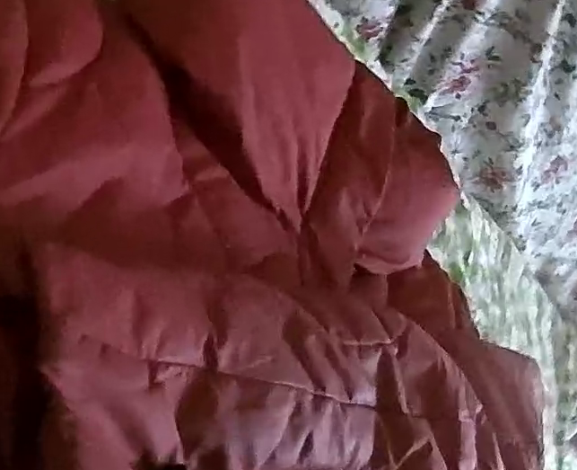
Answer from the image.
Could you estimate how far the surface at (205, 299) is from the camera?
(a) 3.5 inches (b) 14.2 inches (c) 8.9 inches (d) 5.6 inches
d
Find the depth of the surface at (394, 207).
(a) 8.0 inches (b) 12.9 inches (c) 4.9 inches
b
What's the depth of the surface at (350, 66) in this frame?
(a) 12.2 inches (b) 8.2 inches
a
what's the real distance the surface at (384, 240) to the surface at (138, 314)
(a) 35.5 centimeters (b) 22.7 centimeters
b
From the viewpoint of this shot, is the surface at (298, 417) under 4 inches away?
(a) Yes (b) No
b
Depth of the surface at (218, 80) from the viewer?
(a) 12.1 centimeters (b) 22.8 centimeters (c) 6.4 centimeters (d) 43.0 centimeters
b
